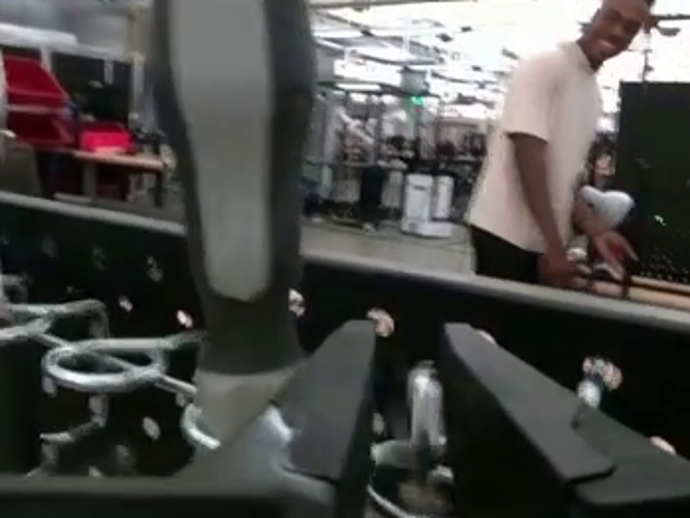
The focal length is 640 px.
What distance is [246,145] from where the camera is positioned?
0.106 metres

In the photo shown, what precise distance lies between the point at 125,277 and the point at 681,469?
165 millimetres

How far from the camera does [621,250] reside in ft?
7.116

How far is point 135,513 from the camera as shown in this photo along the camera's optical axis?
0.112 feet

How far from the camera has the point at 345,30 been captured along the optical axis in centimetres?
517.2

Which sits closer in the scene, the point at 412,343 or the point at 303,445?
the point at 303,445

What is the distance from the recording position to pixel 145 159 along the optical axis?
3.595 metres

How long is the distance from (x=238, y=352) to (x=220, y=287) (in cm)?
1.2

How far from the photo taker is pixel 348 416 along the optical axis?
2.77 inches

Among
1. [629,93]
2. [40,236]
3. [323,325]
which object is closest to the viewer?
[323,325]

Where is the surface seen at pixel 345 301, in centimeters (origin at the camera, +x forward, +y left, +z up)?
(15.6, 0.0, -1.0)

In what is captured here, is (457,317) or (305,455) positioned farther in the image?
(457,317)

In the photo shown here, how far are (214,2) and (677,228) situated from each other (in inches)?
86.51

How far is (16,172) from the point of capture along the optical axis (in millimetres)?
3567

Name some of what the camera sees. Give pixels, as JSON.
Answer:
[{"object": "person", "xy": [552, 133]}]

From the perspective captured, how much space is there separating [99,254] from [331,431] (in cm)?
15.3

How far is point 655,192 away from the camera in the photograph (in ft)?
6.706

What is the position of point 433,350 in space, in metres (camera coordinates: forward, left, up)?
(0.147, -0.020, -0.021)
